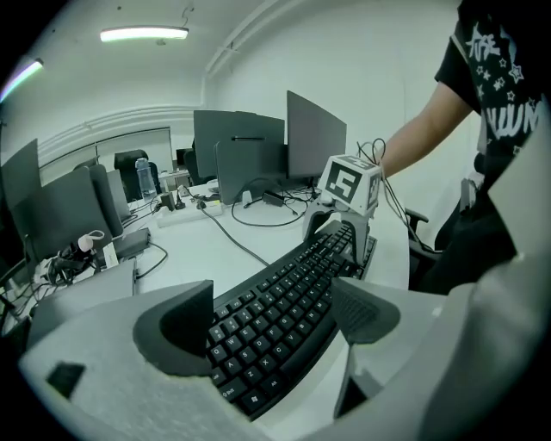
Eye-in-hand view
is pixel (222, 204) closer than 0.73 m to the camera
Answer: Yes.
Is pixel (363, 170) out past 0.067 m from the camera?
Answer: Yes.
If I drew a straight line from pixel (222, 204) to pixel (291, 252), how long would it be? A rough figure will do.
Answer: 0.35 m.
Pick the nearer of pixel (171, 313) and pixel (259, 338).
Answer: Pixel (171, 313).
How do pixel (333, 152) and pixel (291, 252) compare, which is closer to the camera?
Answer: Pixel (291, 252).
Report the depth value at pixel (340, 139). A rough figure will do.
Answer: 0.73 m.
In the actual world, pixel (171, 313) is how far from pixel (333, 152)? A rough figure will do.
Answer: 0.90 m.
